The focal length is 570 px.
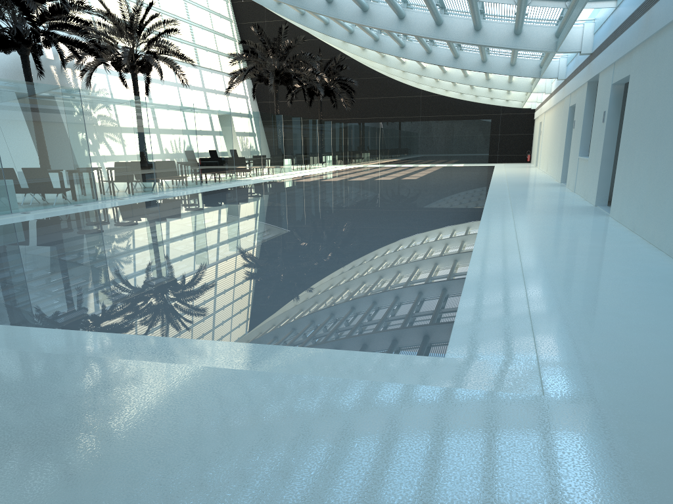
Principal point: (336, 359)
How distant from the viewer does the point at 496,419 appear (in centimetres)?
273

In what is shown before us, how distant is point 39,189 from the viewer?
12.8 meters

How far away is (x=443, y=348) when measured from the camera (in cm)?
383

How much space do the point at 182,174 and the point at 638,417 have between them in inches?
718

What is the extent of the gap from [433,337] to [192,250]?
4680 millimetres

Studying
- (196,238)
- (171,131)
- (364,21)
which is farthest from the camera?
(171,131)

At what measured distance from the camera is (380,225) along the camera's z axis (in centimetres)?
978

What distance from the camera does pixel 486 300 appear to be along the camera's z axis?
4.92m

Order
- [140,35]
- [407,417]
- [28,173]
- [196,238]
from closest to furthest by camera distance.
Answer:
[407,417] < [196,238] < [28,173] < [140,35]

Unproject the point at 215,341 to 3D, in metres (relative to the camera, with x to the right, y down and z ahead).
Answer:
(-0.85, -0.12, 4.04)

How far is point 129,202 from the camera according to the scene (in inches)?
581

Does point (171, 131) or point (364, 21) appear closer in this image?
point (364, 21)

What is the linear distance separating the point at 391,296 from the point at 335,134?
33.0 m

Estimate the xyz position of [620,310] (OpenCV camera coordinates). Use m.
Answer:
(2.21, -0.37, 4.45)

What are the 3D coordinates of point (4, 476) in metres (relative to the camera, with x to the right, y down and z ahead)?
(-1.35, 0.48, 2.33)

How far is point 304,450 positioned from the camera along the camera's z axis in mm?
2485

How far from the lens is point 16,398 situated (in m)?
3.07

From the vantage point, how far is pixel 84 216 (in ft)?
39.1

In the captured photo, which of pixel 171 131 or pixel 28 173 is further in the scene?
pixel 171 131

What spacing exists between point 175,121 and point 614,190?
533 inches

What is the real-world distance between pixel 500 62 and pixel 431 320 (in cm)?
1850

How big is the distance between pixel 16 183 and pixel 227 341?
10798mm

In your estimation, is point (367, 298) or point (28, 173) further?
point (28, 173)
